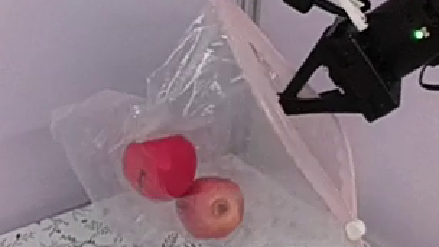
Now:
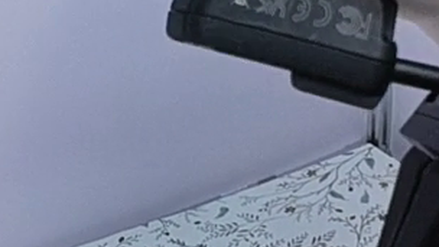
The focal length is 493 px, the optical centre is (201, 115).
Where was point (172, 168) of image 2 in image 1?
[61, 172]
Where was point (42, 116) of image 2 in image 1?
out of view
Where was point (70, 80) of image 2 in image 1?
out of view
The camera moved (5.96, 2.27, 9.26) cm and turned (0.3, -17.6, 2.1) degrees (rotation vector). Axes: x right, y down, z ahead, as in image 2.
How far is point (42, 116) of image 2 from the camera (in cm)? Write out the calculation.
Match in image 1: out of view, so can't triangulate
Estimated depth ≈ 57.1 cm
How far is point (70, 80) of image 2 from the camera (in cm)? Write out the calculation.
Match in image 1: out of view, so can't triangulate
Estimated depth ≈ 57.0 cm
